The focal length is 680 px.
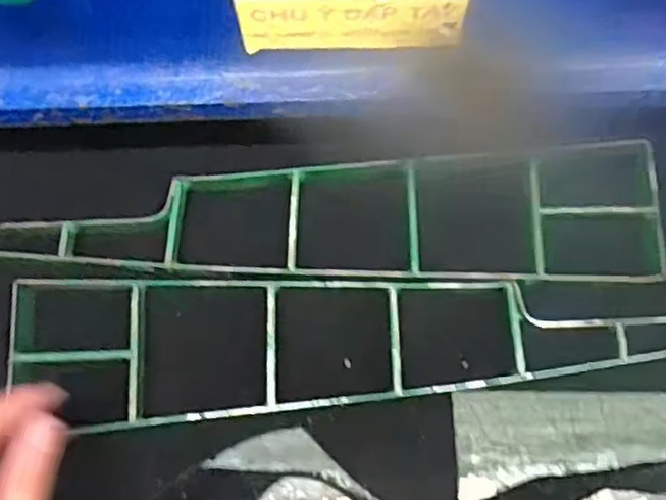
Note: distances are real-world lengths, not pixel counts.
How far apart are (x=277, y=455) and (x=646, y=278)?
0.29 m

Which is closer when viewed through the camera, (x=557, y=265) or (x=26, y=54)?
(x=26, y=54)

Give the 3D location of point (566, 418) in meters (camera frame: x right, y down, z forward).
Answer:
(0.168, 0.122, 0.482)

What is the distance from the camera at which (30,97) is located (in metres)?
0.44

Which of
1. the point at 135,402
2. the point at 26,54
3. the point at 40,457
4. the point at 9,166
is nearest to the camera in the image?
the point at 40,457

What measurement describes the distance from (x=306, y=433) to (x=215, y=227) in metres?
0.20

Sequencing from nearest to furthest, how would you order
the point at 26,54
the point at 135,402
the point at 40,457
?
1. the point at 40,457
2. the point at 26,54
3. the point at 135,402

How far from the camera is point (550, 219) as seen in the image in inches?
19.04

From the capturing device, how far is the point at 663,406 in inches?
18.95

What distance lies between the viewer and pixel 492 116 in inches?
24.31

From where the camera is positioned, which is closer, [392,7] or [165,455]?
[392,7]

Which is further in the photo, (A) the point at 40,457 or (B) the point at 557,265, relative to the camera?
(B) the point at 557,265

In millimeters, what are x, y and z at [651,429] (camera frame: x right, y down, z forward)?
(228, 129, 478)

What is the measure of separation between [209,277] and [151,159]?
180 mm

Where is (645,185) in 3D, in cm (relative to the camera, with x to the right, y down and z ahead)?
(23.1, -4.8, 49.3)

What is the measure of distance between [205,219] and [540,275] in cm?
28.3

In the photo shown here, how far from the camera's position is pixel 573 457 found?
0.48m

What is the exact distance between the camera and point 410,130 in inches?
25.09

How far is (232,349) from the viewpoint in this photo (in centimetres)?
49.9

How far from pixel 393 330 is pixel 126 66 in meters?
0.24

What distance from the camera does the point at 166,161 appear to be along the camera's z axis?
62.8cm

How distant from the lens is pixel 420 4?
1.237 feet

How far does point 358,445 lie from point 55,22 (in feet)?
1.11
